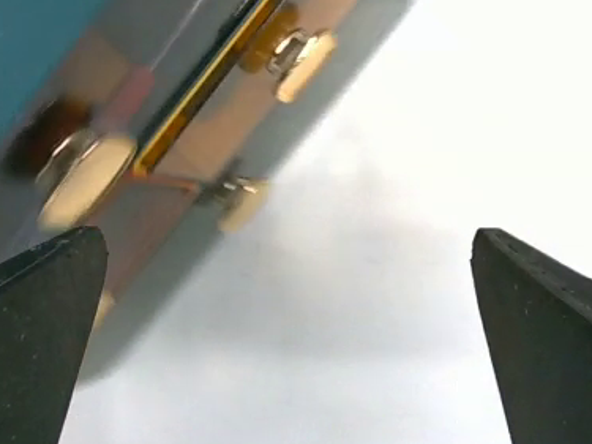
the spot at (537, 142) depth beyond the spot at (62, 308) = 0.247m
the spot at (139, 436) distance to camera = 0.438m
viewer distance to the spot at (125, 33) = 0.211m
